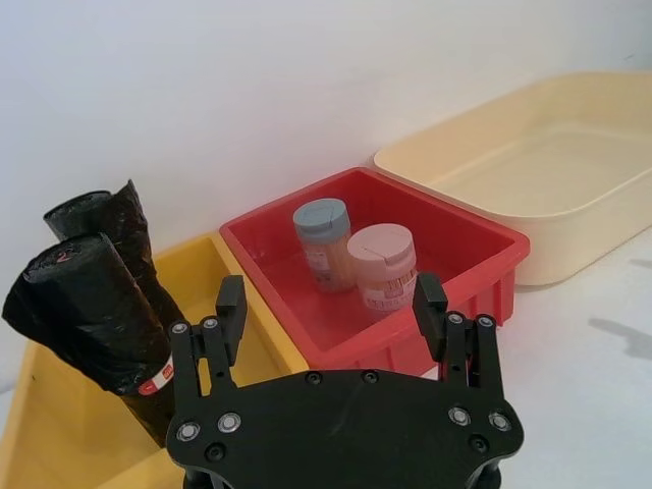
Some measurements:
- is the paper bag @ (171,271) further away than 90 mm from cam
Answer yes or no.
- The camera can't see the paper bag from here.
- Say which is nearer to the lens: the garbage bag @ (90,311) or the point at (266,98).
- The garbage bag @ (90,311).
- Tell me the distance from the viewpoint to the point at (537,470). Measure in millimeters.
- ~231 mm.
